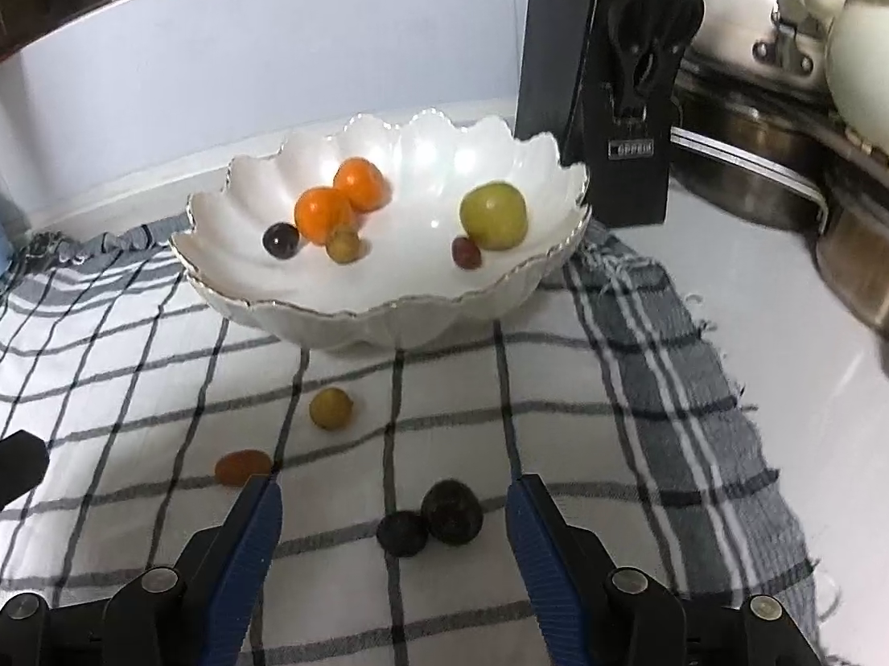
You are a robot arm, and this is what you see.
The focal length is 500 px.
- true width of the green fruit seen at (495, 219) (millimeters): 47
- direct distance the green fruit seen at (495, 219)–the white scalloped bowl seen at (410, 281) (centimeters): 7.2
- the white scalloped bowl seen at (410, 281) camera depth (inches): 13.1
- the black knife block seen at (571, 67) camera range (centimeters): 29.2
